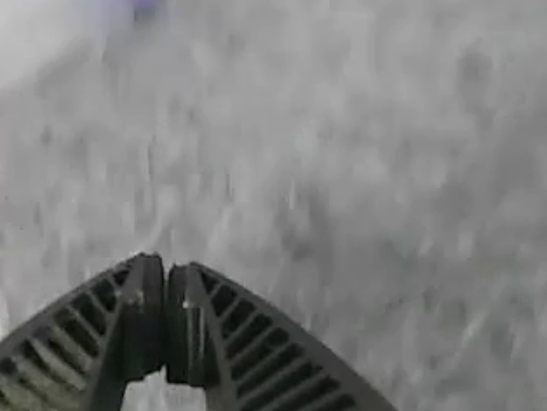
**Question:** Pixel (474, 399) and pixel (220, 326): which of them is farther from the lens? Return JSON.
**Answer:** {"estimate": "pixel (474, 399)"}

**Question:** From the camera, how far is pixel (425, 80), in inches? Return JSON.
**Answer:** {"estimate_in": 9.3}

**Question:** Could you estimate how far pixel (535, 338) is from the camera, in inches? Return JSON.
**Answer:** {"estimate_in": 8.4}

